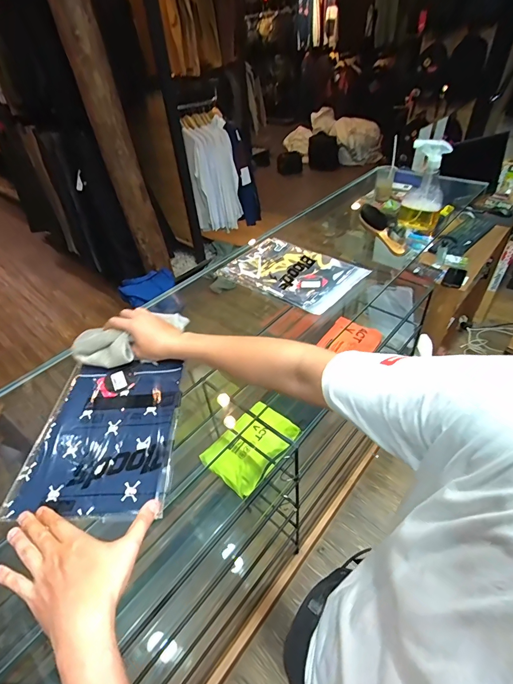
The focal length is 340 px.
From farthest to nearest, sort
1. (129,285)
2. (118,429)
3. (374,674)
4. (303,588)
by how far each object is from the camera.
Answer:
(129,285) → (303,588) → (118,429) → (374,674)

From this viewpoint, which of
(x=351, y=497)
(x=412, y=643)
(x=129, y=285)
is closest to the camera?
(x=412, y=643)

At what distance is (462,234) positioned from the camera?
5.079 feet

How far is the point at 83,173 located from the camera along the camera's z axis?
2314mm

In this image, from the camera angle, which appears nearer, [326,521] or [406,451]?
[406,451]

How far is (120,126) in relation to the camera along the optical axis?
201.4 centimetres

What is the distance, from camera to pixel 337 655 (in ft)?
1.255

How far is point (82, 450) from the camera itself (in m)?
0.510

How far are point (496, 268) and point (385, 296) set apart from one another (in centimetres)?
89.9

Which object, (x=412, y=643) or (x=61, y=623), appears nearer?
(x=412, y=643)

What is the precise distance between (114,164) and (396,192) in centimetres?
173.7

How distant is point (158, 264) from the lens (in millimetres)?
2753

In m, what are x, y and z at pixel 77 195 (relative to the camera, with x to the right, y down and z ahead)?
(-1.265, -1.036, 2.429)

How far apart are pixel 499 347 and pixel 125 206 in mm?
2651

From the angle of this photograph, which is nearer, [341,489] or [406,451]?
[406,451]

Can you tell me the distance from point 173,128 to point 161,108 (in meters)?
0.135

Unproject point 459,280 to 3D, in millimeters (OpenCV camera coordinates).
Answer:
(818, -249, 1386)

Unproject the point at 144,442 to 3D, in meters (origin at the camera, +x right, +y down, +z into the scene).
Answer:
(-0.165, 0.148, 0.508)

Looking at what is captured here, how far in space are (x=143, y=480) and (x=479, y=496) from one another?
1.286ft

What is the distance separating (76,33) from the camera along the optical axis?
68.52 inches

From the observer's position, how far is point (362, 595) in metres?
0.396

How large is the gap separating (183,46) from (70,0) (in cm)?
58.7

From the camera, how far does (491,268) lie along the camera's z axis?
1.965m
